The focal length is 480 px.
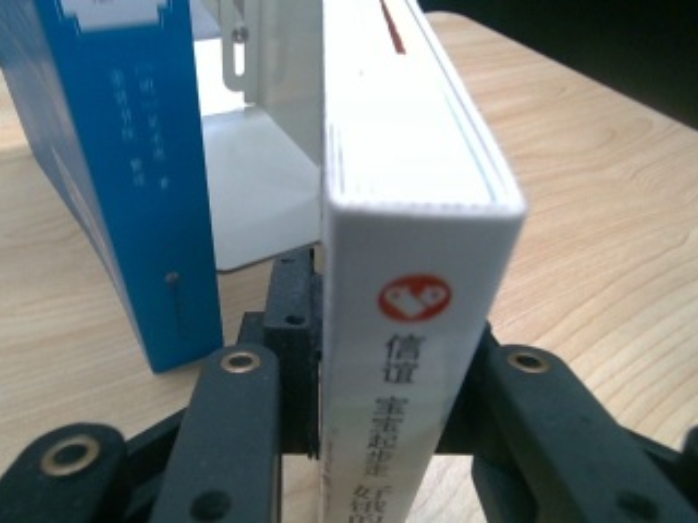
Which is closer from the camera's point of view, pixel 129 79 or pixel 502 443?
pixel 502 443

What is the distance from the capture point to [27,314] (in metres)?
0.175

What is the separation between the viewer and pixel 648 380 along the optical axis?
200 millimetres

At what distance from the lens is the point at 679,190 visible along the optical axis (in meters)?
0.309

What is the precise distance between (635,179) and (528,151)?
0.066 m

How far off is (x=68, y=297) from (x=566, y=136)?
0.323m

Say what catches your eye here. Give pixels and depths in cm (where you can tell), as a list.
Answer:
- blue book [121,186]: 11.0 cm
- white book [411,251]

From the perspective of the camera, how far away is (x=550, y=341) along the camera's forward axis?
20.7 cm

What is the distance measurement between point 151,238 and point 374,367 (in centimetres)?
8.9

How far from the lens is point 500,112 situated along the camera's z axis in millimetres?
353

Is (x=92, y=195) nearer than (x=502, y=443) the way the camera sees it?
No

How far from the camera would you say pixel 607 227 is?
0.886 ft

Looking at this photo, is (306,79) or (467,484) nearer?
(467,484)

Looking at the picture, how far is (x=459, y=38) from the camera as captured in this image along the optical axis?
0.454 meters

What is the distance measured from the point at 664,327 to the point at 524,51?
31.9 cm

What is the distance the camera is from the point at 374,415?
0.222 ft

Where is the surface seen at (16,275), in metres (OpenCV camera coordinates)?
(-0.141, 0.006, 0.188)

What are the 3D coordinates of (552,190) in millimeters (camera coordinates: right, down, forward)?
(119, -42, 289)
